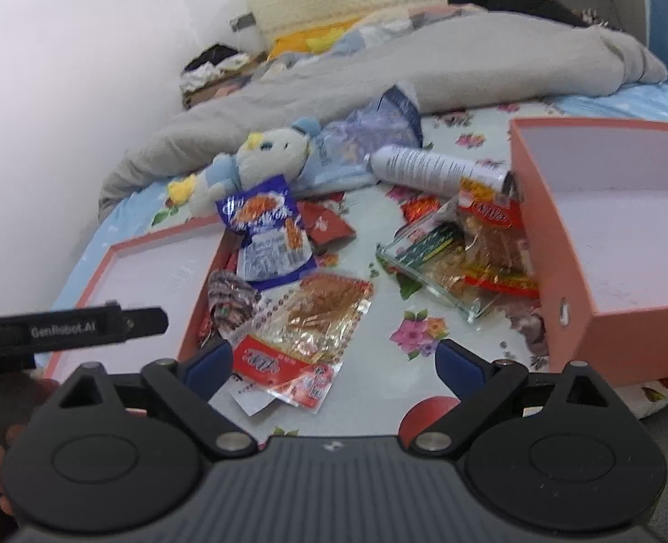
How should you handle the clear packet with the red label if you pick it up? Grip it gently by an edge so the thin plastic doesn't tear and the contents aren't crushed.
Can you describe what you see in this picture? Assorted packets, a spray-can-like cylinder and pinkish-orange box parts lie on a floral surface in front of a grey blanket, with a black gripper in the foreground.
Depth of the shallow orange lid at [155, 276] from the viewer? About 0.528 meters.
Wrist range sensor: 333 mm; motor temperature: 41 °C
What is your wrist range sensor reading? 333 mm
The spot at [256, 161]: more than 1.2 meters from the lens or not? no
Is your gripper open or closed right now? It's open.
